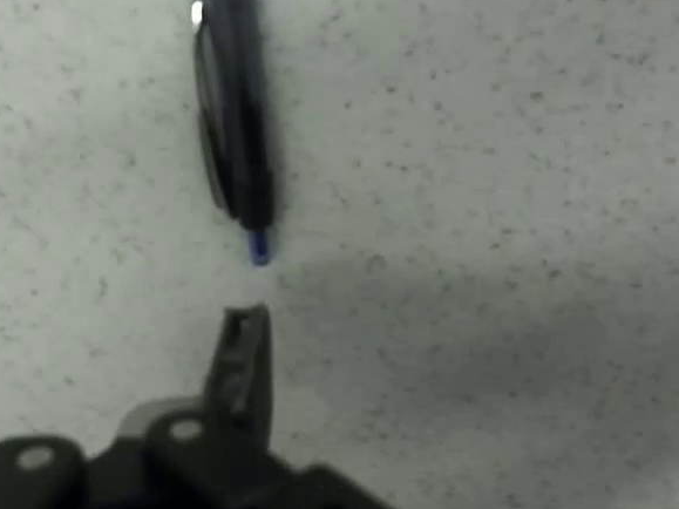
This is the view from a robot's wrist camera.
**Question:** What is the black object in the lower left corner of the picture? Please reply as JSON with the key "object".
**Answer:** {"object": "robot gripper"}

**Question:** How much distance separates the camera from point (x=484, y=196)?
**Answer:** 7.8 inches.

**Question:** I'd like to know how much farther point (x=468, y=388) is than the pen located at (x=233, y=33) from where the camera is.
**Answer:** 1.8 inches.

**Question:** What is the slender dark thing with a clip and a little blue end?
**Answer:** It is a pen.

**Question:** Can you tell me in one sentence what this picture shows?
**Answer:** A dark pen with a blue tip lies on a pale speckled surface, with part of a black gripper reaching in from the bottom left.

